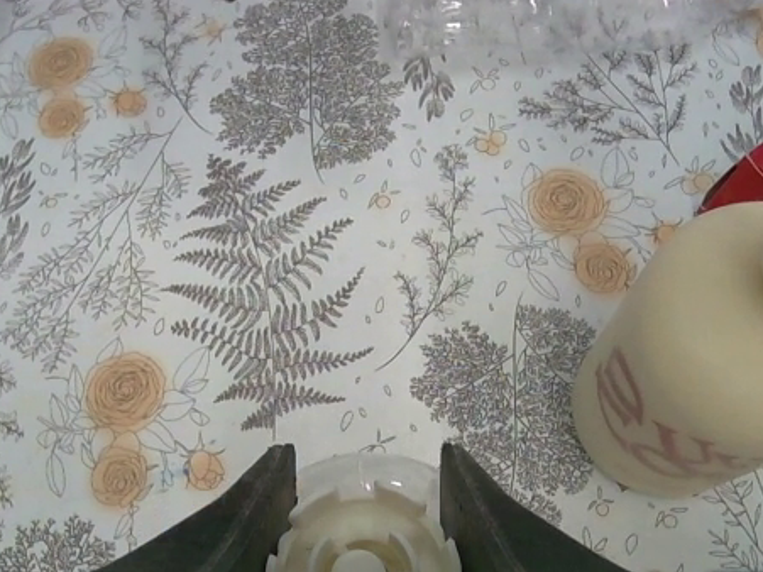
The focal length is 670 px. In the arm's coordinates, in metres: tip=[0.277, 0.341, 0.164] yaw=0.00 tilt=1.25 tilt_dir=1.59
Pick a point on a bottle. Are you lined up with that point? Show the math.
Bottle: pixel (758, 339)
Spot straight below the gripper: (387, 546)
Error right in the picture ≈ 0.104 m
Error up in the picture ≈ 0.038 m
Picture right, in the arm's axes = (cos(yaw), sin(yaw)) = (cos(0.00), sin(0.00)) = (1.000, 0.000)
Picture up, in the arm's axes = (-sin(yaw), cos(yaw)) = (0.000, 1.000)
Move = error right × picture right + error up × picture up = 0.104 × (1.000, 0.000) + 0.038 × (0.000, 1.000) = (0.104, 0.038) m
Goal = tip + move = (0.277, 0.341) + (0.104, 0.038) = (0.381, 0.379) m
Distance to move = √(0.104² + 0.038²) = 0.111 m
Lined up (within 0.02 m)? 0.111 ≥ 0.02, so no
